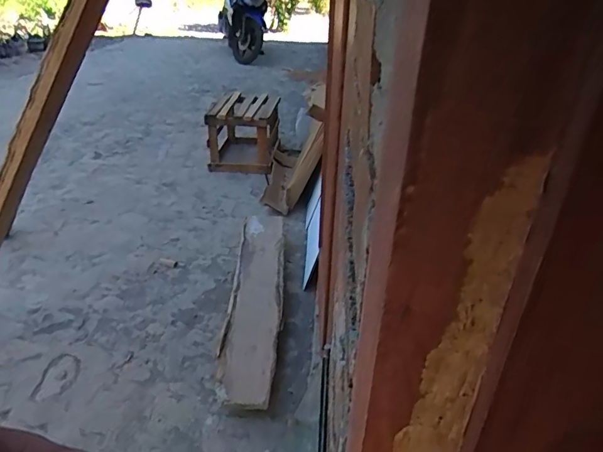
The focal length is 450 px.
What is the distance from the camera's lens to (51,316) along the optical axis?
1.414 meters

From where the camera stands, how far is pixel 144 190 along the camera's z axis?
225.8 centimetres

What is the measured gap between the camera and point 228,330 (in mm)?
1264

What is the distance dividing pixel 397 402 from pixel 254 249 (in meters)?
1.507

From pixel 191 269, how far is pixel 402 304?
63.03 inches

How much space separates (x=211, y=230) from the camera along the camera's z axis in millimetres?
1896

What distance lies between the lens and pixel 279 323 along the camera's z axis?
1.350m

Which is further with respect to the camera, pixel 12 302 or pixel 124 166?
pixel 124 166

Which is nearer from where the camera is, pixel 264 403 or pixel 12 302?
pixel 264 403

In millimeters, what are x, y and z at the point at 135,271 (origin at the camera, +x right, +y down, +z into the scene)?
(-602, 166, 1645)

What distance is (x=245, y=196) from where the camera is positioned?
216.8cm

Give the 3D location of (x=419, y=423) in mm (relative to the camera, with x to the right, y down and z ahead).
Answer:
(38, 64, 147)

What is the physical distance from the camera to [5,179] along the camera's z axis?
979 mm

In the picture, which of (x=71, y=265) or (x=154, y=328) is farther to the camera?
(x=71, y=265)

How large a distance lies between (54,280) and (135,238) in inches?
13.70

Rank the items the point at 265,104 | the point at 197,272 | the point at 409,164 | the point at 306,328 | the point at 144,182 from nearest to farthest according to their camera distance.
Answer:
the point at 409,164
the point at 306,328
the point at 197,272
the point at 144,182
the point at 265,104

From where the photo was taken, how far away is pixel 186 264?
1.689 m

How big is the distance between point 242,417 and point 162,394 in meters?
0.232

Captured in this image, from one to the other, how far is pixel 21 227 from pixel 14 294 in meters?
0.517

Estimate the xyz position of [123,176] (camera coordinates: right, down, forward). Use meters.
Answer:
(-0.924, -0.259, 2.347)

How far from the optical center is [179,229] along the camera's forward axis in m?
1.875

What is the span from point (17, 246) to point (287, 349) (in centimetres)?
116.5

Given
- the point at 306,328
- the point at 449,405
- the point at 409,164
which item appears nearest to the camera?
the point at 409,164
